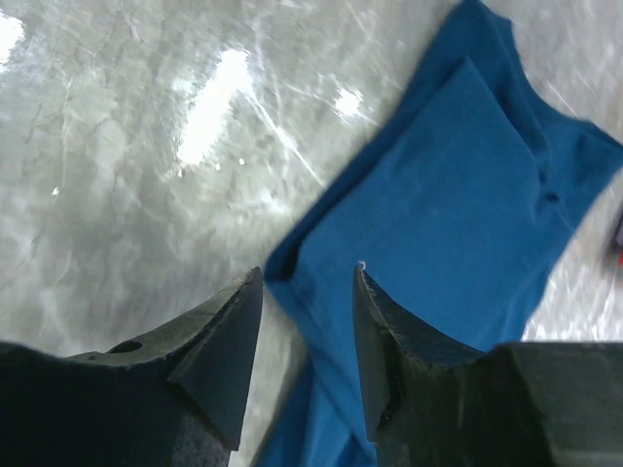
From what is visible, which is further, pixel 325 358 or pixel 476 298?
pixel 476 298

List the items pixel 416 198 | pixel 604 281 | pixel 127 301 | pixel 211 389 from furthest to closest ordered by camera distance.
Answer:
pixel 604 281 → pixel 416 198 → pixel 127 301 → pixel 211 389

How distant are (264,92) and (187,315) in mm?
108

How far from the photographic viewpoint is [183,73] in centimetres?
15.0

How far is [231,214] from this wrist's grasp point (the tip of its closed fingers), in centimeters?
4.9

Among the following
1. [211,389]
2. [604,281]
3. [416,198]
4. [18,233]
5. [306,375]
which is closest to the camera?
[211,389]

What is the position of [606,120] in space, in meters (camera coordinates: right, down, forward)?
(0.234, -0.091, 0.308)

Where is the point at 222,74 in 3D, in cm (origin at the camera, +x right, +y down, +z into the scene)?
(-4.0, -6.5, 15.7)

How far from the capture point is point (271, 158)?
176 mm

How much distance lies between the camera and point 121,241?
0.152 meters

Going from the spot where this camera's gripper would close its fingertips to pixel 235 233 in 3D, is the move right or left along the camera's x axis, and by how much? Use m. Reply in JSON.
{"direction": "left", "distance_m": 0.033}

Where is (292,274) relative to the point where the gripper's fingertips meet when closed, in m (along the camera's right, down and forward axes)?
(-0.007, 0.002, 0.030)

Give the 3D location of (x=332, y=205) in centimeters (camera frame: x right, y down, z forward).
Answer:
(0.6, -1.3, 18.7)

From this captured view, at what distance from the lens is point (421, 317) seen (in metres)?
0.207

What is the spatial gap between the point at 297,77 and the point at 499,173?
0.373 ft

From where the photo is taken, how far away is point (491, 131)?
0.192 meters

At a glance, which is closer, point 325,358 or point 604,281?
point 325,358

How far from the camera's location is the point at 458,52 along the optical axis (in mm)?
193

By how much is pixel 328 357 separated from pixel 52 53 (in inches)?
6.76

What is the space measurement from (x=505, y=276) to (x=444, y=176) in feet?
0.252

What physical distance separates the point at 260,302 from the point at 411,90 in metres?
0.132

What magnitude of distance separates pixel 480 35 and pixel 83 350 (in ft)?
0.776

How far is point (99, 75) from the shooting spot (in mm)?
136

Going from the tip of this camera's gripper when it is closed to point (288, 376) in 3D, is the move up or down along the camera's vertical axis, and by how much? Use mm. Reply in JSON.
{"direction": "down", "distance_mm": 60}

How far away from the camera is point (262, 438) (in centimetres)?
20.9

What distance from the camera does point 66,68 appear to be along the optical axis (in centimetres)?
13.1
